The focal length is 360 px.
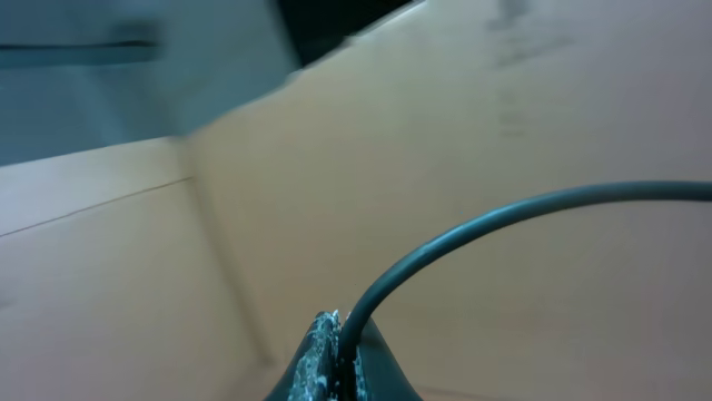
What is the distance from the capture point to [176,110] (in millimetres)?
3400

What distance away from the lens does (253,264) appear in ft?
3.358

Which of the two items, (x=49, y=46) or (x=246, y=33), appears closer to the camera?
(x=246, y=33)

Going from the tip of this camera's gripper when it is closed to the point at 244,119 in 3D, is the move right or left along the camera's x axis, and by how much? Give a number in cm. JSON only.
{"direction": "left", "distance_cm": 25.7}

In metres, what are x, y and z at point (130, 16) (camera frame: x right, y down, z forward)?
(-1.887, -1.546, 3.031)

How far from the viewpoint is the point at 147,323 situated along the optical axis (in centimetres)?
99.1

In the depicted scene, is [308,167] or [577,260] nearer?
[577,260]

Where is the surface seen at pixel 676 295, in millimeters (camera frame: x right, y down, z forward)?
(453, 136, 500)

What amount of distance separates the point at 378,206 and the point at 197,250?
2.350 ft

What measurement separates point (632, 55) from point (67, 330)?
3.969 feet

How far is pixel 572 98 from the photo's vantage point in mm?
487

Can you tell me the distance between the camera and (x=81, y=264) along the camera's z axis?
90.5 cm

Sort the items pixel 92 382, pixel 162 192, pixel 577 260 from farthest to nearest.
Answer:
1. pixel 162 192
2. pixel 92 382
3. pixel 577 260

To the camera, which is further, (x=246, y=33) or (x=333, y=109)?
(x=246, y=33)

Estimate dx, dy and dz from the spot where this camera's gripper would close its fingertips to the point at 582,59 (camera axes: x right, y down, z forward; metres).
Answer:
(0.300, -0.216, 0.372)

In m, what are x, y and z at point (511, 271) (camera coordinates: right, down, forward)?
(0.272, 0.125, 0.619)

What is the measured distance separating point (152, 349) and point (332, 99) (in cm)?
84.4

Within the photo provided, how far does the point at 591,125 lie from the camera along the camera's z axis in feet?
1.591

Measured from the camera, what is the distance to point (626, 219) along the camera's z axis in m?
0.501

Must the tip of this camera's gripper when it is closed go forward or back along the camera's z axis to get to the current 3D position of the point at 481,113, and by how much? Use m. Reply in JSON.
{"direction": "forward", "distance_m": 0.463}

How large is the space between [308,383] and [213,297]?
121.7 cm

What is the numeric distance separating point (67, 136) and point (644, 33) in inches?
148.00

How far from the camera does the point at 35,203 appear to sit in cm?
86.3

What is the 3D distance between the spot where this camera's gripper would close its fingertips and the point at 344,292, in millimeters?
784

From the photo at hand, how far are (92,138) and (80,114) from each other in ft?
0.739

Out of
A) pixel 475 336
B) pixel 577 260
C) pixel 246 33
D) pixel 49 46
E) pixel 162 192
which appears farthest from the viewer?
pixel 49 46

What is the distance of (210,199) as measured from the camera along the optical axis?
1.036 m
